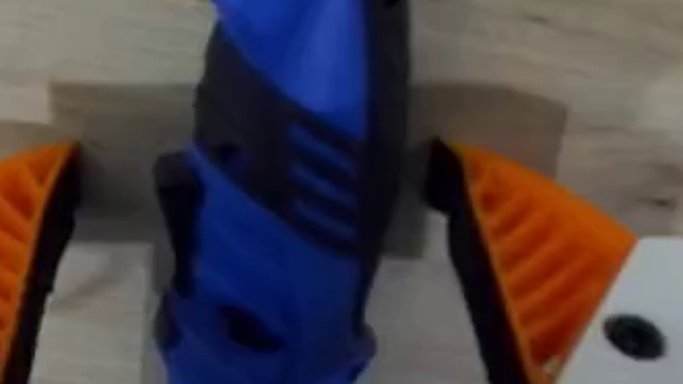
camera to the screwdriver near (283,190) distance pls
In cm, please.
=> Roughly 17.6 cm.
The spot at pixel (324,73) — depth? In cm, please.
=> I'd say 18.2 cm.
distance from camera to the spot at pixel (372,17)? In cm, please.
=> Depth: 18.2 cm.
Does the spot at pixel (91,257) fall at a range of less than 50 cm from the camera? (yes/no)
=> Yes.
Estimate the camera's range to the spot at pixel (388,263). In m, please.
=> The spot at pixel (388,263) sits about 0.226 m away.
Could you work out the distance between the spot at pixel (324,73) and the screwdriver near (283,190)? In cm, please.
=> approx 3.1 cm
